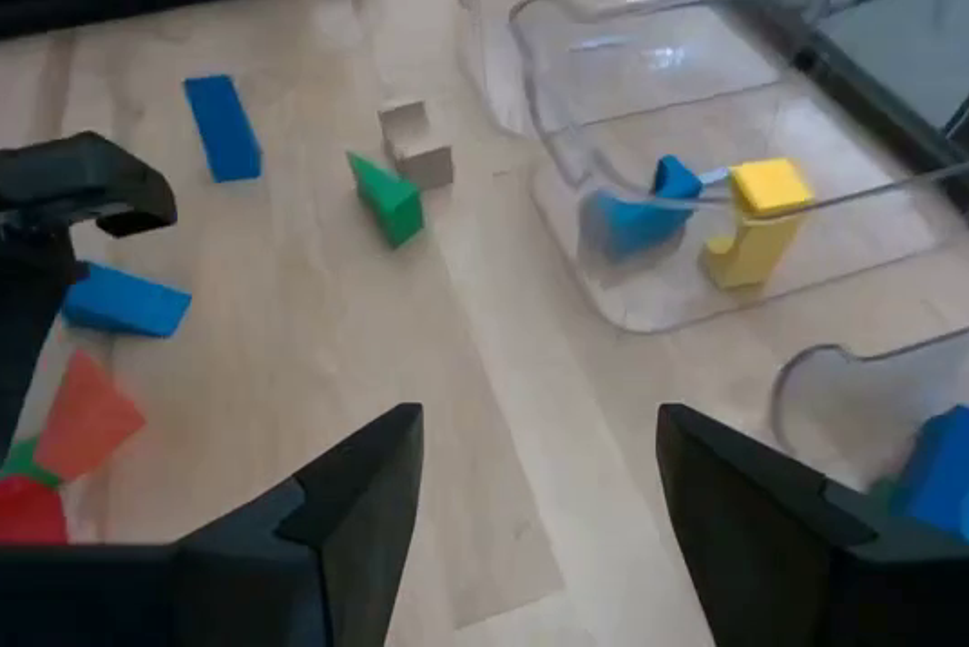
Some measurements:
(1) Suppose something hits the green block at (392, 194) on the side next to the blue block at (214, 100). Does the green block at (392, 194) move right or left in the image?
Solution: right
(2) Using column numbers that increase to the right, is the column of the red block at (93, 419) the bigger number compared with the green block at (392, 194)?
Solution: no
(3) If the next step is grabbing the red block at (93, 419), which way, left or right in the camera image, should the gripper head?
Solution: left
(4) Should a hand pushing the blue block at (214, 100) toward the gripper rest on its left side, camera's view?
Solution: yes
(5) Which of the green block at (392, 194) or the red block at (93, 419) leaves more empty space between itself and the top of the image?
Solution: the red block
